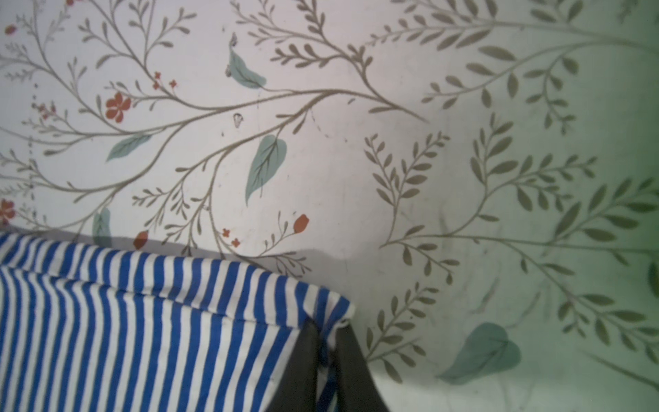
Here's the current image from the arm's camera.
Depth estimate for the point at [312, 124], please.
0.108 metres from the camera.
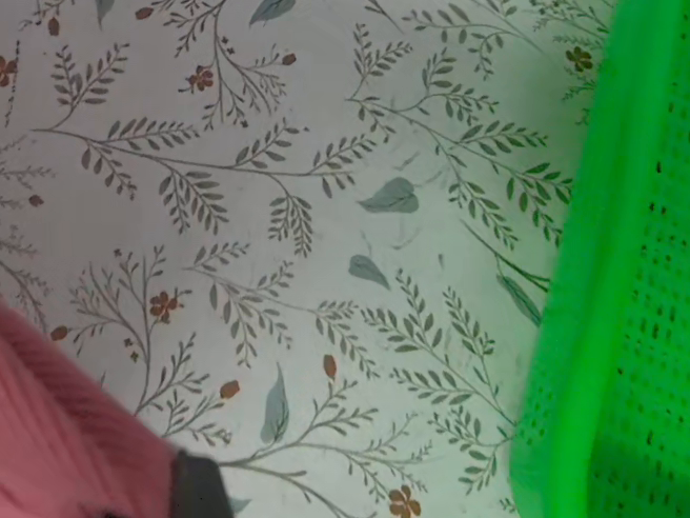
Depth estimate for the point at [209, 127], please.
0.370 metres from the camera.
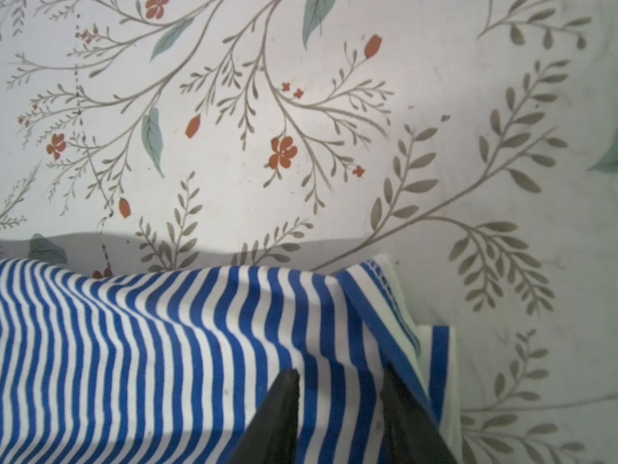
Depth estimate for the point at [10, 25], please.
0.209 metres from the camera.
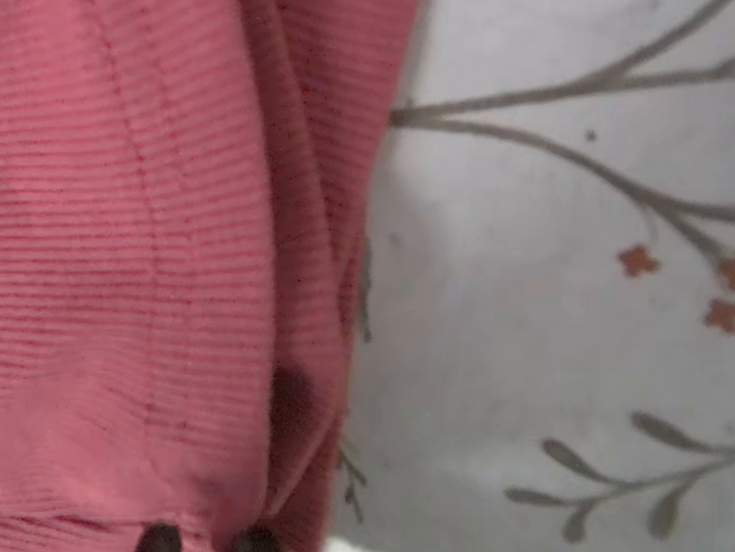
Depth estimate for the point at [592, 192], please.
0.089 metres from the camera.
